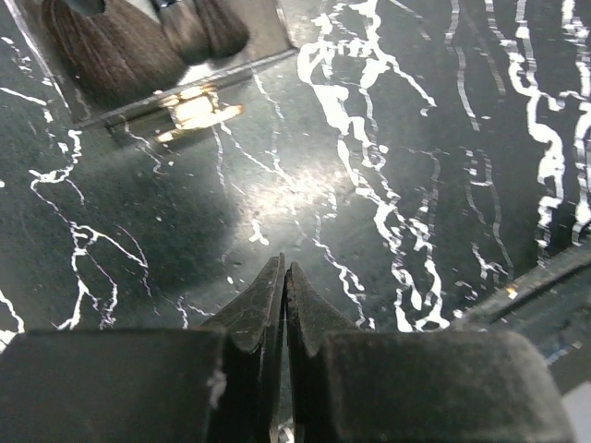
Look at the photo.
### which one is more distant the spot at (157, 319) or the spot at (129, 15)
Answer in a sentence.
Of the spot at (157, 319) and the spot at (129, 15), the one with the larger depth is the spot at (157, 319).

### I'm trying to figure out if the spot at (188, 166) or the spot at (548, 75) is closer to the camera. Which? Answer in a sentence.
In the comparison between the spot at (188, 166) and the spot at (548, 75), the closer to the camera is the spot at (188, 166).

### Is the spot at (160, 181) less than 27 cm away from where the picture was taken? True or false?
True.

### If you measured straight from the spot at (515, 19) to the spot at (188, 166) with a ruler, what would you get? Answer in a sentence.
A string stretched from the spot at (515, 19) to the spot at (188, 166) would measure 22.4 cm.

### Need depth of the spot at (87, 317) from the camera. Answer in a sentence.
The z-distance from the camera to the spot at (87, 317) is 18.8 cm.

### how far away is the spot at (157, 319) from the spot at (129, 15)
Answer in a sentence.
The direct distance between the spot at (129, 15) and the spot at (157, 319) works out to 15.3 cm.

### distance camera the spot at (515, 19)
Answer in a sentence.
Relative to the camera, the spot at (515, 19) sits at a depth of 22.7 cm.

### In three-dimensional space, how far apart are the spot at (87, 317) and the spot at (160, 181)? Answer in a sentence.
A straight line from the spot at (87, 317) to the spot at (160, 181) would be 8.1 cm long.

